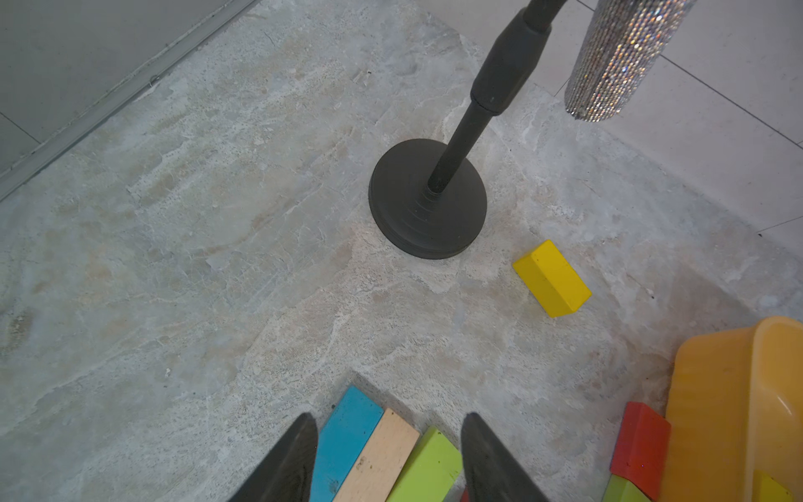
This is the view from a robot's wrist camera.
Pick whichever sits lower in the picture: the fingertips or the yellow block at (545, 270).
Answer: the fingertips
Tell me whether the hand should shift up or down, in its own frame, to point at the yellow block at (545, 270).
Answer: down
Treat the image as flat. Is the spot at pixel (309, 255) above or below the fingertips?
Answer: above
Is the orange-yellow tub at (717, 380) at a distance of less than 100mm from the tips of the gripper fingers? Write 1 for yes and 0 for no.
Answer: 0
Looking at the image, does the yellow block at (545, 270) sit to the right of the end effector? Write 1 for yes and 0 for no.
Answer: 1
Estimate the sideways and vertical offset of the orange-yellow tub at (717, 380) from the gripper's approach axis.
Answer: 0.257m to the right, 0.089m down
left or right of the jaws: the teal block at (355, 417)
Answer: left
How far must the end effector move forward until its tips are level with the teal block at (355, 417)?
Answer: 0.061m
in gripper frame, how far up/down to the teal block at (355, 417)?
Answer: 0.083m down
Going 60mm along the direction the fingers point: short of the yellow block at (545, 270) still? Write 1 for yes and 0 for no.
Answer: 1
